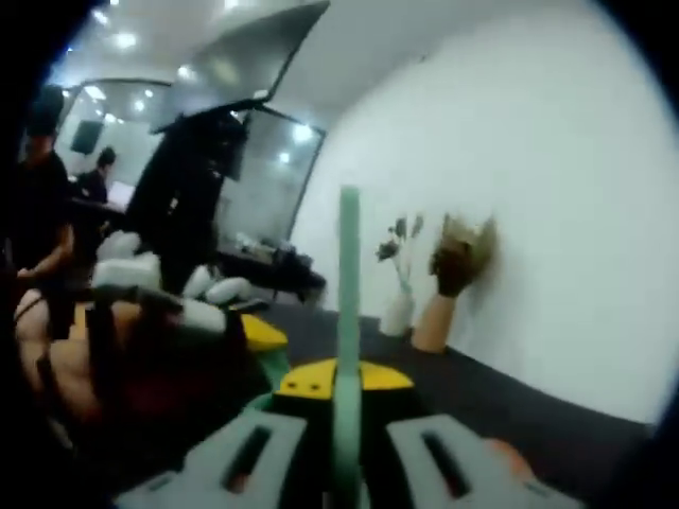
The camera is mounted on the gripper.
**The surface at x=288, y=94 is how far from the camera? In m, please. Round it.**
approximately 1.8 meters

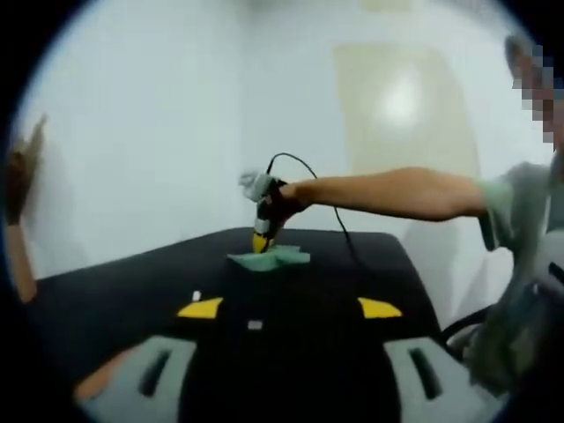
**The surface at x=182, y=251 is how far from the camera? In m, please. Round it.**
approximately 0.5 meters

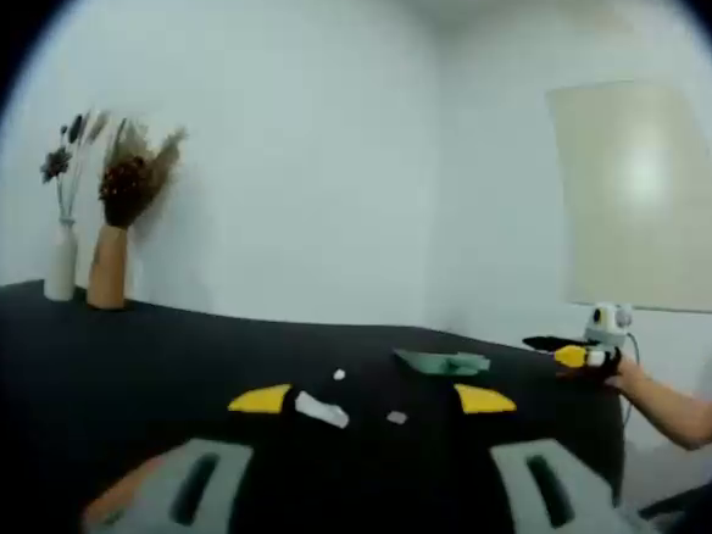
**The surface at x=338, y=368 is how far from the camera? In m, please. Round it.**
approximately 0.3 meters

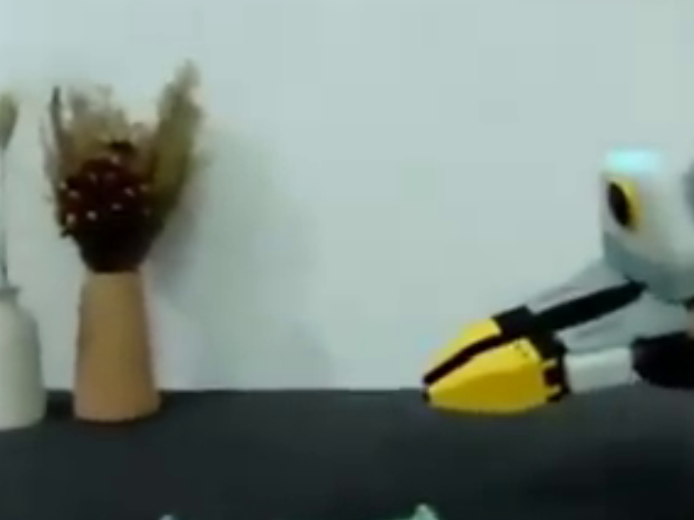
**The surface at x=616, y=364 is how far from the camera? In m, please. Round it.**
approximately 0.2 meters

